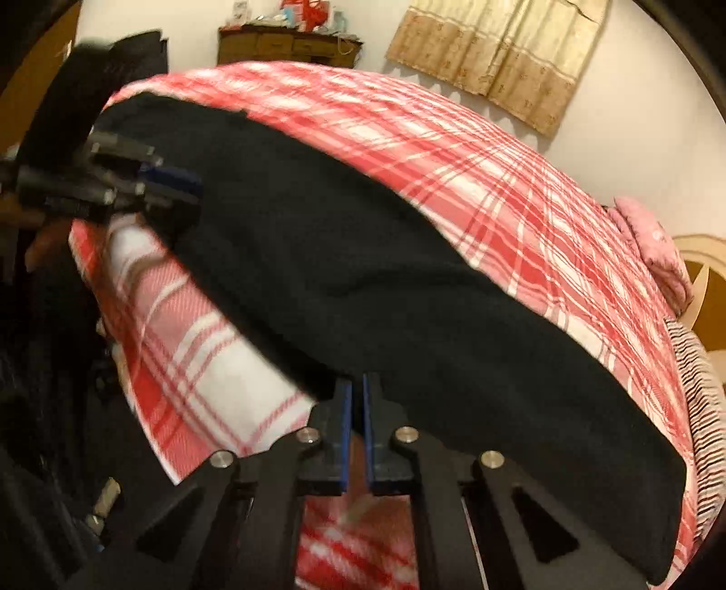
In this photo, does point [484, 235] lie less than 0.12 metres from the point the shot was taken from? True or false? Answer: false
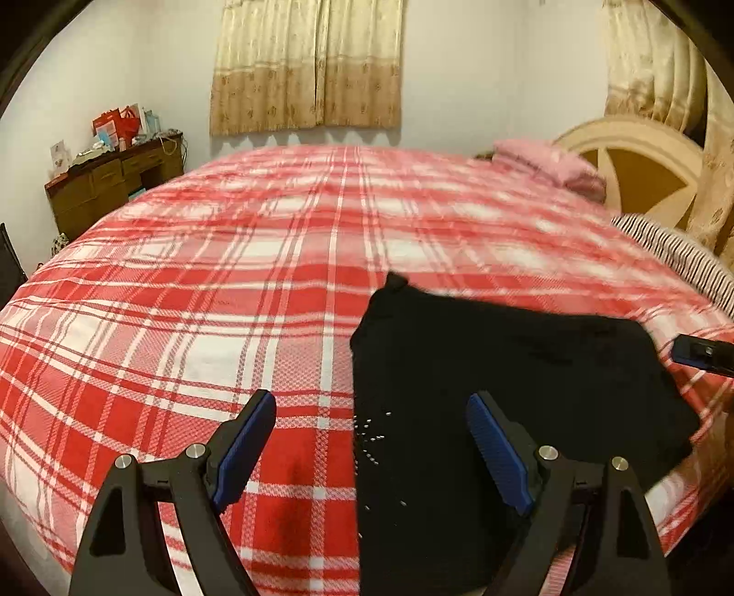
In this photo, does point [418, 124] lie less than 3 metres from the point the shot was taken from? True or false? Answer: true
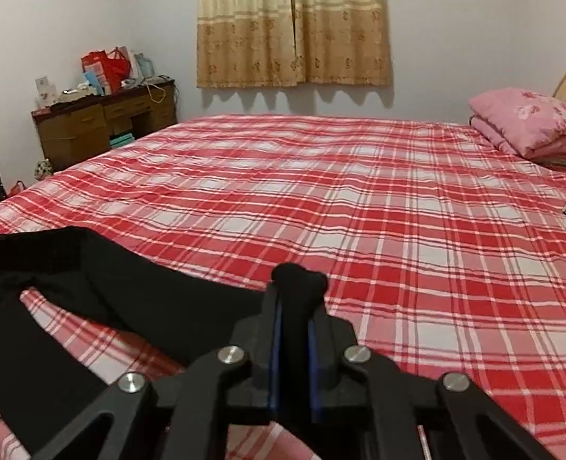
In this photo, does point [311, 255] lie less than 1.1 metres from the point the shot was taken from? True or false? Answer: true
